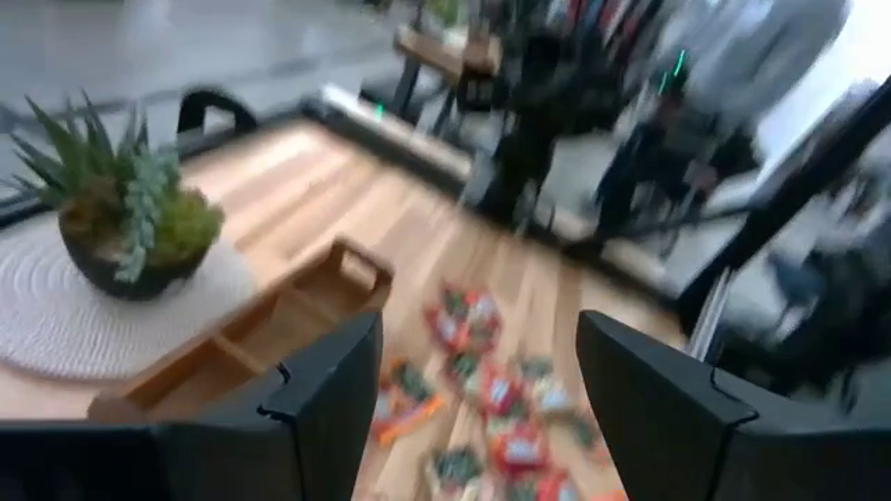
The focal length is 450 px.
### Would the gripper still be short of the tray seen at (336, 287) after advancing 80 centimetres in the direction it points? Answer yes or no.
no

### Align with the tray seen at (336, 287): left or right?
My answer: left.

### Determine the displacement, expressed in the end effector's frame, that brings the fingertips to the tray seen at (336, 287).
You'd move 12.5 centimetres to the left, 13.0 centimetres down and 32.0 centimetres forward.

